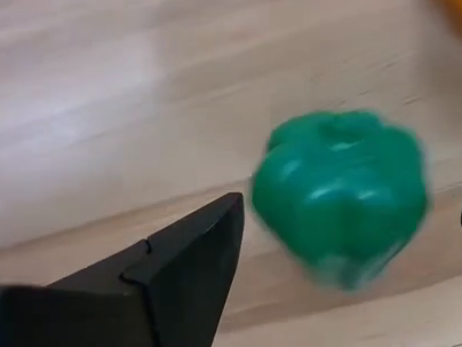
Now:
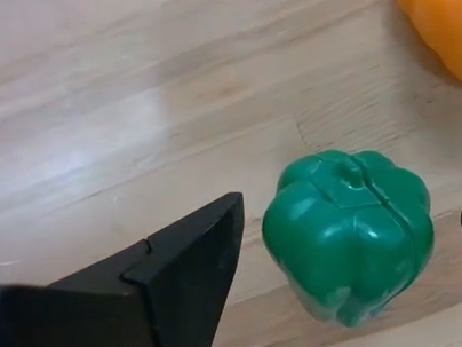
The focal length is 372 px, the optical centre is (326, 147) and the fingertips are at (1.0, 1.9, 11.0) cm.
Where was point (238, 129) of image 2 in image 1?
[241, 82]
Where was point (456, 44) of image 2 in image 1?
out of view
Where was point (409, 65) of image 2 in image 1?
[434, 24]
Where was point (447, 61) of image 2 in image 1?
out of view
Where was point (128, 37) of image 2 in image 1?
out of view
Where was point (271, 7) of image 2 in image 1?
out of view
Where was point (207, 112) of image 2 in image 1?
[209, 61]
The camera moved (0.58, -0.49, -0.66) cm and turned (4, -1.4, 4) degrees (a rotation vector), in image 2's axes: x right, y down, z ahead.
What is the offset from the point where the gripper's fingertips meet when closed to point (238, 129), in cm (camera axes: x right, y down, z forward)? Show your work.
Match in image 1: (241, 82)
Lens distortion: small
Without the rotation = (241, 82) rotated by (-4, 1.4, -4) degrees = (248, 114)
Disparity in y = 114 - 129 = -15 px
Pixels from centre = 114 - 147 = -33 px
Depth = (focal length · move down - pixels from centre · move ahead) / disparity = (372 · (-0.49) - (-33) · (-0.66)) / (-15) = (-182.28 - 21.78) / (-15) = -204.06 / (-15) = 13.6 cm
Right of the camera = (x - centre x) · depth / focal length = (238 - 326) · 13.6 / 372 = -3.2 cm
Down from the camera = (y - centre y) · depth / focal length = (129 - 147) · 13.6 / 372 = -0.7 cm
From the fingertips = (right, down, depth) - fingertips = (-3.2, -0.7, 13.6) - (1.0, 1.9, 11.0) = (-4.2, -2.6, 2.6) cm
Between the fingers? no
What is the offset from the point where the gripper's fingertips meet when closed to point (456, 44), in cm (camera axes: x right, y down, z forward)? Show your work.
Match in image 1: out of view, so can't triangulate
Depth by eye ≈ 10.0 cm
Right of the camera = (x - centre x) · depth / focal length = (456 - 326) · 10.0 / 372 = 3.5 cm
Down from the camera = (y - centre y) · depth / focal length = (44 - 147) · 10.0 / 372 = -2.8 cm
From the fingertips = (right, down, depth) - fingertips = (3.5, -2.8, 10.0) - (1.0, 1.9, 11.0) = (2.5, -4.7, -1.0) cm
Between the fingers? no
